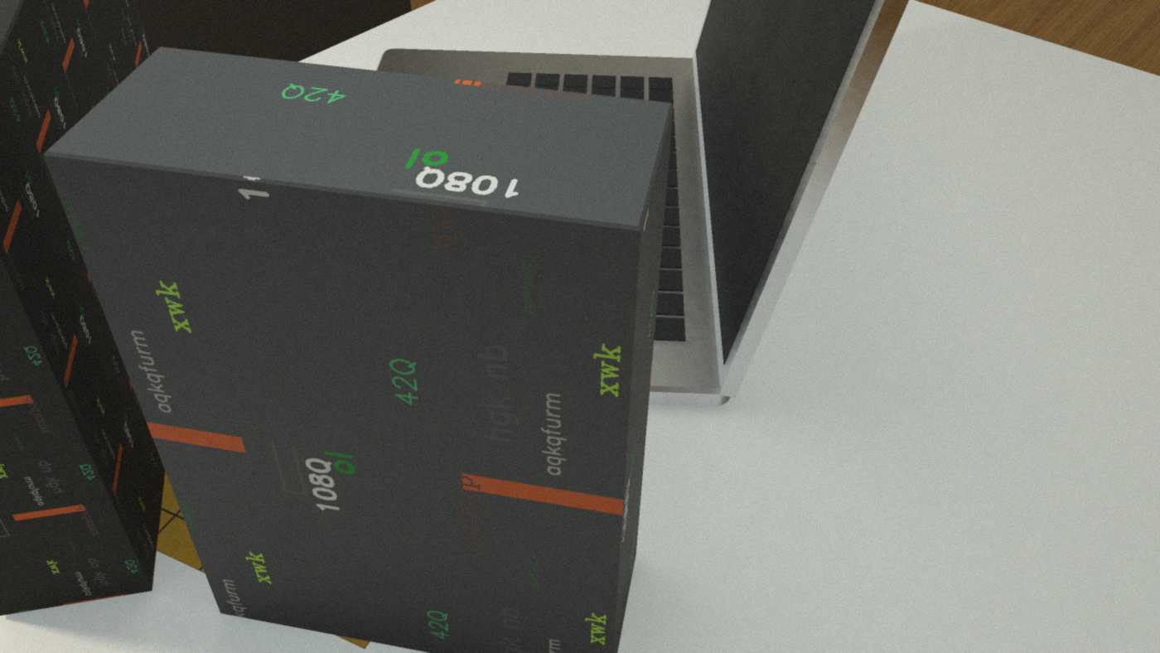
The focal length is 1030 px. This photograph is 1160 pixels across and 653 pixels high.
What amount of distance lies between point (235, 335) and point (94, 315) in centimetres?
11.8

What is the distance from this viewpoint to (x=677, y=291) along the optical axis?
1.741 feet

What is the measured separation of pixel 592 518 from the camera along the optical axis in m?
0.315

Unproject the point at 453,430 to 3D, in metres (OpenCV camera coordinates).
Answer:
(-0.037, 0.030, 0.301)

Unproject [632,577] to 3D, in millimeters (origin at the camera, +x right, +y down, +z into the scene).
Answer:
(21, 101, 416)

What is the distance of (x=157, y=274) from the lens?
0.282 meters

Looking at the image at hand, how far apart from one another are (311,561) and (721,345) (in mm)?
219

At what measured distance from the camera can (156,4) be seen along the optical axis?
39.28 inches

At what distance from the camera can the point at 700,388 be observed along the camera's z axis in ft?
1.571

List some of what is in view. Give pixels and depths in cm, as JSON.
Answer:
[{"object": "box", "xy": [385, 337], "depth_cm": 28.1}]

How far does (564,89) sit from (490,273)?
45.0cm

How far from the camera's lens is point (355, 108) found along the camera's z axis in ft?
0.916

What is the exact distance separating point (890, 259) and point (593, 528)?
322 millimetres

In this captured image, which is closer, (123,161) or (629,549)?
(123,161)

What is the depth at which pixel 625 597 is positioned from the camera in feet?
1.287

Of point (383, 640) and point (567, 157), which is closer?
point (567, 157)

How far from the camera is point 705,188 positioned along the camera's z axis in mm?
595

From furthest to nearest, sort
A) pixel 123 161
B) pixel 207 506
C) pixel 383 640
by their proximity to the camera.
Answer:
pixel 383 640 → pixel 207 506 → pixel 123 161
